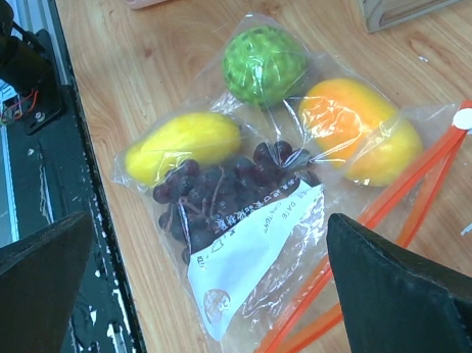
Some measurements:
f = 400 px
[request] In terms of the image's left and right, which way does the green ball go to reach the orange-yellow fruit located at x=351, y=120?
[reply] right
[request] Is the green ball located up or down from the orange-yellow fruit located at x=351, y=120, as seen in the picture?
[reply] up
